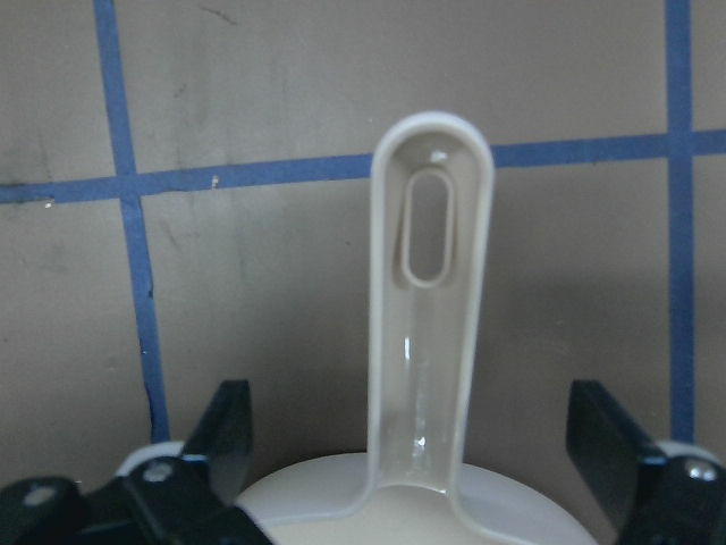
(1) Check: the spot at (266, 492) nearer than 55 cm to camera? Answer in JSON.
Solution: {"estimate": true}
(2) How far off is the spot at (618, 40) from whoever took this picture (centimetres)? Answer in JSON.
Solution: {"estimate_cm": 21.5}
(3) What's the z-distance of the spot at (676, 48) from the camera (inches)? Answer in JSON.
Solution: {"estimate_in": 8.4}
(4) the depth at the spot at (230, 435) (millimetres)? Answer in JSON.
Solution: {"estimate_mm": 123}
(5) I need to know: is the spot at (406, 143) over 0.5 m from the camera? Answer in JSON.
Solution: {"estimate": false}
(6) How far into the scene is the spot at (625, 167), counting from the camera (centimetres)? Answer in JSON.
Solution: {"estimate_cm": 22.0}
